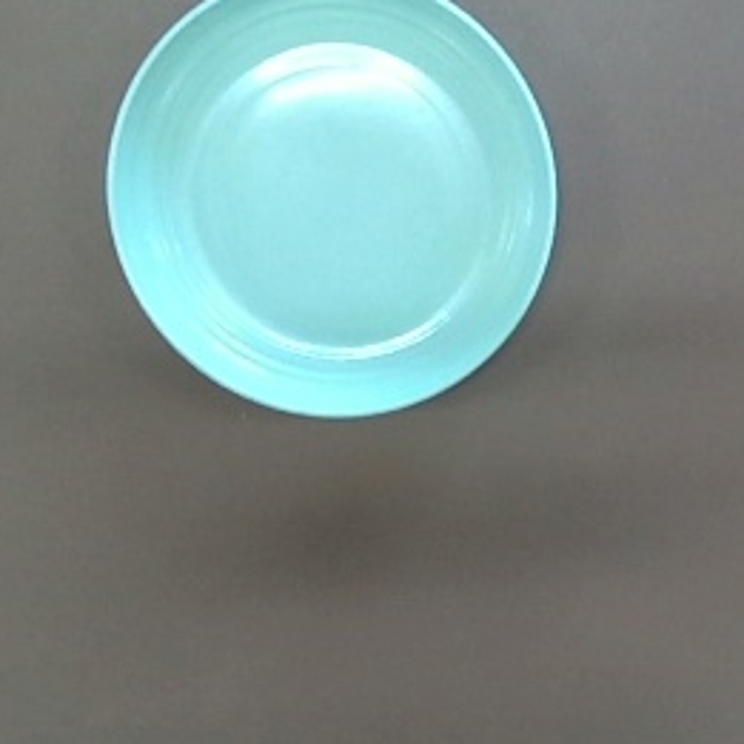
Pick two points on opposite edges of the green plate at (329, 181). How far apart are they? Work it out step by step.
Real span: about 19.6 cm
Edges: (106, 190), (554, 190)
Span in the image = 554 - 106 = 448 px
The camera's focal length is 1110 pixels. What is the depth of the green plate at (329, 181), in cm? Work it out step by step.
Depth = focal length * real span / span in the image = 1110 * 19.6 / 448 = 48.6 cm
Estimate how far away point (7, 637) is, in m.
0.56
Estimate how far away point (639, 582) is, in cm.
55.3
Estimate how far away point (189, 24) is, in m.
0.47
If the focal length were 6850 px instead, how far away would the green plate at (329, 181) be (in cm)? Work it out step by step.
Depth = focal length * real span / span in the image = 6850 * 19.6 / 448 = 299.7 cm
